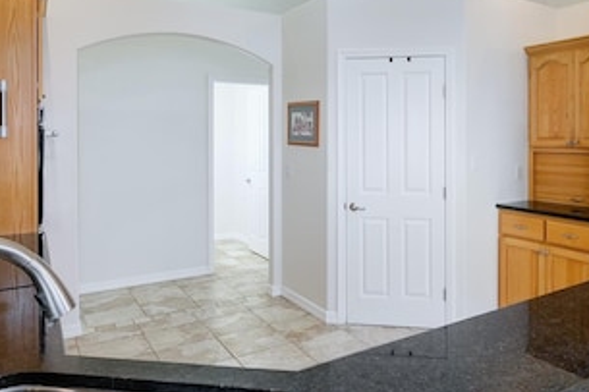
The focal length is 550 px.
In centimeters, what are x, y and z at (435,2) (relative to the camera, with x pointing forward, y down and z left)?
(372, -138, -101)

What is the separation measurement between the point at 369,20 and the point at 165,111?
8.08ft

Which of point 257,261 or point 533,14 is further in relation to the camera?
point 257,261

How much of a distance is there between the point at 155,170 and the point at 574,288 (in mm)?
4550

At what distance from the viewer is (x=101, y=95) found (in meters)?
5.28

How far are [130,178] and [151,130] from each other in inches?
19.3

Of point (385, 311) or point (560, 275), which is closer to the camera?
point (560, 275)

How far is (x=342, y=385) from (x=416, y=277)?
2932 millimetres

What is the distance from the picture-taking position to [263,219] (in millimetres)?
7047

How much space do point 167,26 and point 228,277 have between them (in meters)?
2.58

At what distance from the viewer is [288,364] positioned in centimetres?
360

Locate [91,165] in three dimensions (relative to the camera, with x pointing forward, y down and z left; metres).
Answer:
(5.34, -0.30, 1.75)

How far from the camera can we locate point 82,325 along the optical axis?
4.51 metres

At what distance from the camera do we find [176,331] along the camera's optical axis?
14.2ft

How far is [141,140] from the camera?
5.51m

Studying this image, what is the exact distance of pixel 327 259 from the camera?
4.22 metres

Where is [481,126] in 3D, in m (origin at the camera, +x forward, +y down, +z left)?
(3.82, -0.51, -1.38)

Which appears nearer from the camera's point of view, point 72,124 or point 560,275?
point 560,275

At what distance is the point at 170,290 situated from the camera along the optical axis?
5422 millimetres

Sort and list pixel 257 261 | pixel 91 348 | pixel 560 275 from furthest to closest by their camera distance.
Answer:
pixel 257 261, pixel 91 348, pixel 560 275

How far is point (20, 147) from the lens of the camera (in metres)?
3.66

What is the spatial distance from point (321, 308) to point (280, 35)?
230cm

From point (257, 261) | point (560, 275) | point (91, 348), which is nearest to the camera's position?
point (560, 275)
